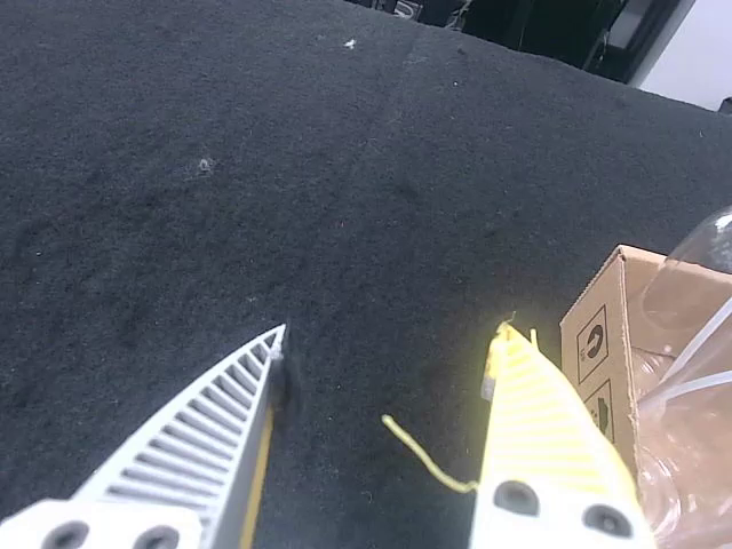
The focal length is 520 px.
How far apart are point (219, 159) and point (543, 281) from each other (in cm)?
17.8

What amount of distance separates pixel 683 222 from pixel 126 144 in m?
0.31

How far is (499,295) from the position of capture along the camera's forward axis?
0.24 meters

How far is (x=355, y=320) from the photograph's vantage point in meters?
0.22

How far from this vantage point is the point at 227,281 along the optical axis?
0.749ft

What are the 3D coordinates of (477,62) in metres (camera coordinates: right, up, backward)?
(0.090, 0.149, -0.379)

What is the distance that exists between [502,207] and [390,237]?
0.225 feet

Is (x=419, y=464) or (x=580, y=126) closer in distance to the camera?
(x=419, y=464)

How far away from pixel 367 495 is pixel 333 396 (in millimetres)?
38

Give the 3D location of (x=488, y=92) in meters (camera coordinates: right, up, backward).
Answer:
(0.092, 0.120, -0.354)

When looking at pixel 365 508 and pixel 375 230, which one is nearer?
pixel 365 508

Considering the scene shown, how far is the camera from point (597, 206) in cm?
29.0

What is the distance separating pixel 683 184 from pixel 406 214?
176 millimetres

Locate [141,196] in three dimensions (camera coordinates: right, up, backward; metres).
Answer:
(-0.103, 0.035, -0.255)

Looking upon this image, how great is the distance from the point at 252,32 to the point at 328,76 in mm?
73

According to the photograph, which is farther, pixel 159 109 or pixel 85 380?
pixel 159 109

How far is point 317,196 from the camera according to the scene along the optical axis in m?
0.27

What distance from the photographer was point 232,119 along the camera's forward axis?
303mm

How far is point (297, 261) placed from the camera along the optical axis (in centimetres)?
24.0

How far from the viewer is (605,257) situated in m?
0.27

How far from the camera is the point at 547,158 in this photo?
31.4 cm
